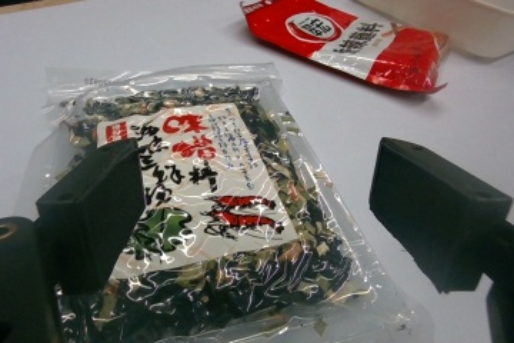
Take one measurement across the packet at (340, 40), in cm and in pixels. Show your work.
Real span ≈ 19.7 cm
Edge pixels: (246, 16), (438, 66)
Span in the image = √((438 − 246)² + (66 − 16)²) = 198 px
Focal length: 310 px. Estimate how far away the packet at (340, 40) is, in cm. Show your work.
Depth = focal length × real span ÷ span in the image = 310 × 19.7 ÷ 198 = 30.8 cm
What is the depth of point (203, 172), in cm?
18.7
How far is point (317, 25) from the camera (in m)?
0.367
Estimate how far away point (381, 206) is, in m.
0.097
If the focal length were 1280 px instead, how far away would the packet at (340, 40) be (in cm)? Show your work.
Depth = focal length × real span ÷ span in the image = 1280 × 19.7 ÷ 198 = 127.4 cm
